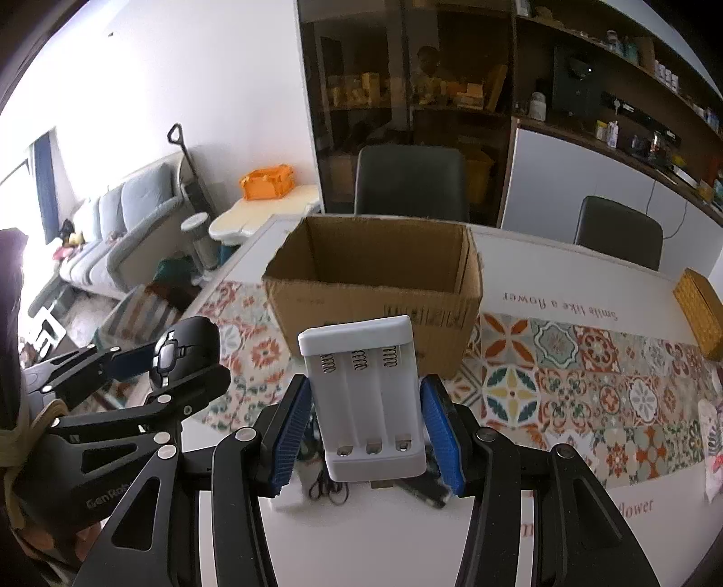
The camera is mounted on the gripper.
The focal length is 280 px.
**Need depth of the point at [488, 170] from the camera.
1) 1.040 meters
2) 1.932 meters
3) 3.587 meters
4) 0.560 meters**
1

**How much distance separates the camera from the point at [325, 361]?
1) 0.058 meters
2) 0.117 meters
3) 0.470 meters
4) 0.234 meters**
2

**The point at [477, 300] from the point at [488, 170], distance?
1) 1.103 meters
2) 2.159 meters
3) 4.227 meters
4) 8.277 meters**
1

